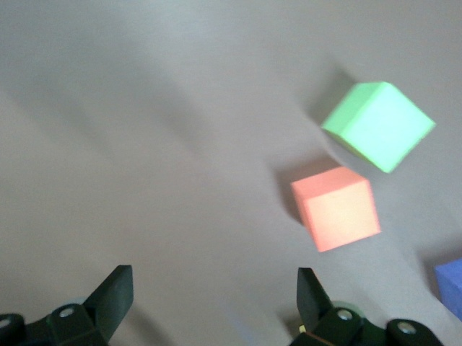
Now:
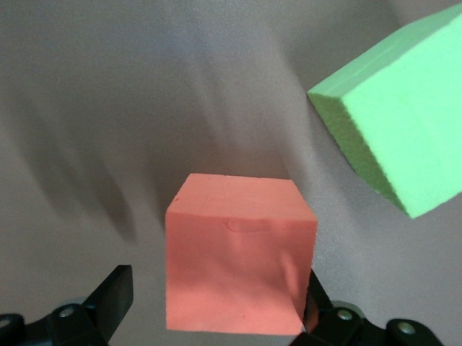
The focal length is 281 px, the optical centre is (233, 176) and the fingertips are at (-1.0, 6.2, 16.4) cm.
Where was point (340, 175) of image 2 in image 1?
[350, 161]
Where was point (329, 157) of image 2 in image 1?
[341, 154]
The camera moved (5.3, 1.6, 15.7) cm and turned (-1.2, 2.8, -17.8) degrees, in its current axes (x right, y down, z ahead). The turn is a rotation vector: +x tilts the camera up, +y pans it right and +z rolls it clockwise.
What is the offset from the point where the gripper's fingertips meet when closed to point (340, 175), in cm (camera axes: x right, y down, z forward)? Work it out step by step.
Same point in image 1: (350, 161)
Lens distortion: small
Without the rotation = (350, 161) rotated by (1.2, -2.8, 17.8) degrees = (334, 189)
Shift in y = 189 − 175 = 14 px
Pixels from centre = 189 − 176 = 13 px
Depth = (focal length × move down − pixels from centre × move ahead) ÷ shift = (281 × 1.6 − 13 × 15.7) ÷ 14 = (449.6 − 204.1) ÷ 14 = 245.5 ÷ 14 = 17.5 cm
Right of the camera = (x − centre x) × depth ÷ focal length = (340 − 233) × 17.5 ÷ 281 = 6.7 cm
Down from the camera = (y − centre y) × depth ÷ focal length = (175 − 176) × 17.5 ÷ 281 = -0.1 cm
From the fingertips = (right, down, depth) − fingertips = (6.7, -0.1, 17.5) − (-1.0, 6.2, 16.4) = (7.7, -6.3, 1.1) cm
Between the fingers? no
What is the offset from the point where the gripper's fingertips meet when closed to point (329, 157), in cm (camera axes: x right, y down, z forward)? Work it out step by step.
Same point in image 1: (341, 154)
Lens distortion: small
Without the rotation = (341, 154) rotated by (1.2, -2.8, 17.8) degrees = (328, 180)
Shift in y = 180 − 157 = 23 px
Pixels from centre = 180 − 176 = 4 px
Depth = (focal length × move down − pixels from centre × move ahead) ÷ shift = (281 × 1.6 − 4 × 15.7) ÷ 23 = (449.6 − 62.8) ÷ 23 = 386.8 ÷ 23 = 16.8 cm
Right of the camera = (x − centre x) × depth ÷ focal length = (329 − 233) × 16.8 ÷ 281 = 5.7 cm
Down from the camera = (y − centre y) × depth ÷ focal length = (157 − 176) × 16.8 ÷ 281 = -1.1 cm
From the fingertips = (right, down, depth) − fingertips = (5.7, -1.1, 16.8) − (-1.0, 6.2, 16.4) = (6.7, -7.3, 0.4) cm
Between the fingers? no
